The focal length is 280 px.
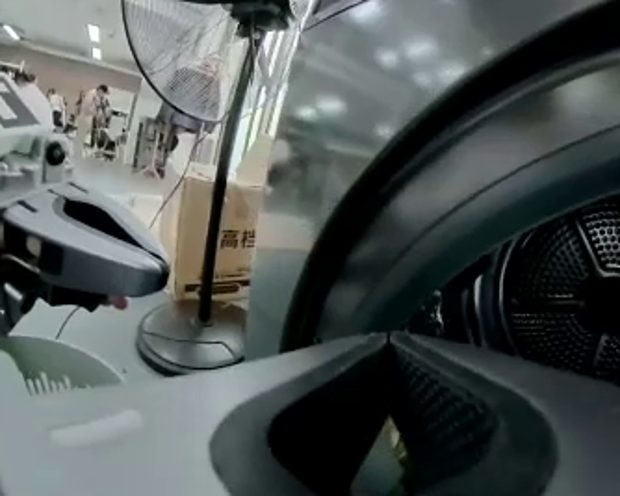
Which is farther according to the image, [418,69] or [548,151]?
[418,69]

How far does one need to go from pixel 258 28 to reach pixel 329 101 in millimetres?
745

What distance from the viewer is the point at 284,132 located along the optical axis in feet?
0.636

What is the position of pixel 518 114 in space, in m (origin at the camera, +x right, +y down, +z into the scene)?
(0.072, -0.046, 0.074)

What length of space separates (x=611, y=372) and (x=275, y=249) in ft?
2.021

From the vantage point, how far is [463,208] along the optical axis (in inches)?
3.80

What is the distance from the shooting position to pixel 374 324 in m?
0.139

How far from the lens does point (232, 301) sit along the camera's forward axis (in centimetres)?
121.5

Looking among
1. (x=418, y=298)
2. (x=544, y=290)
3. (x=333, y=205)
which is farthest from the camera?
(x=544, y=290)

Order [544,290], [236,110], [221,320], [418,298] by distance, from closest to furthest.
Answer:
[418,298] < [544,290] < [236,110] < [221,320]

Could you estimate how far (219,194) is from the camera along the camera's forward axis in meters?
0.815

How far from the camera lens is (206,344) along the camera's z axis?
856mm

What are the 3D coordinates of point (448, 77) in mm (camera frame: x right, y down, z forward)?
(52, -67, 87)

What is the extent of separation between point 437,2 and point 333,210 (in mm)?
114

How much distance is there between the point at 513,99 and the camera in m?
0.074

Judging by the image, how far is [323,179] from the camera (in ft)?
0.509

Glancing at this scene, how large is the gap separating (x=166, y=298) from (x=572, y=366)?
127.8cm

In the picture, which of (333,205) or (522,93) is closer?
(522,93)

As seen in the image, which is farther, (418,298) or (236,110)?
(236,110)

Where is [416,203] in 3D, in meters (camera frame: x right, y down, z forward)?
(0.045, -0.018, 0.113)

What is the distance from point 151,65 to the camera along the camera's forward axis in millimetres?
612

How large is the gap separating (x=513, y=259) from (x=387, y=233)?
0.498m

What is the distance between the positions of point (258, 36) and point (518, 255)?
0.869 metres
